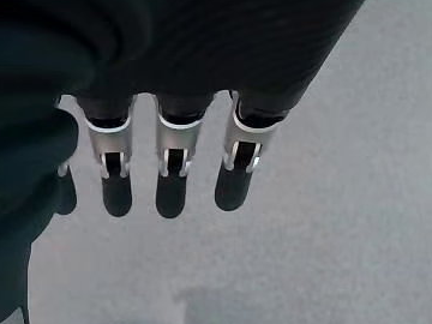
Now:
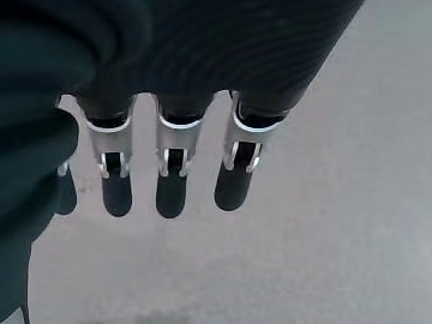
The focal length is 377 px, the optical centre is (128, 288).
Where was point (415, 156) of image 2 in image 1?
[403, 62]
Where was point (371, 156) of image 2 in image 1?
[354, 76]
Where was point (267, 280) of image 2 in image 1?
[271, 239]
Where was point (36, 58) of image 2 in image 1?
on the gripper
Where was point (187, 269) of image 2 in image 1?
[185, 249]
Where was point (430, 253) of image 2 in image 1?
out of view
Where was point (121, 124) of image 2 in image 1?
on the gripper
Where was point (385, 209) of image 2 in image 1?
[383, 129]
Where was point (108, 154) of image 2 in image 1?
on the gripper
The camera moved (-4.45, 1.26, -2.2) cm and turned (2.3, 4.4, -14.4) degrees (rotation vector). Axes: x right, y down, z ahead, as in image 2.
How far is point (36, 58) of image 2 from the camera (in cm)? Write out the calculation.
In image 1: it moves with the camera, so can't triangulate
Depth ≈ 6.2 cm
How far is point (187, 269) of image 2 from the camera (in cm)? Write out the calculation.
In image 1: (185, 249)
Lens distortion: small
Without the rotation = (185, 249) rotated by (-2.3, -4.4, 14.4) degrees = (162, 276)
Parallax in x = 162 - 187 = -25 px
Pixels from centre = 162 - 128 = 34 px
Depth = (focal length · move right - pixels from centre · move ahead) / parallax = (377 · (-4.45) - 34 · (-2.2)) / (-25) = (-1677.65 - (-74.8)) / (-25) = -1602.85 / (-25) = 64.1 cm
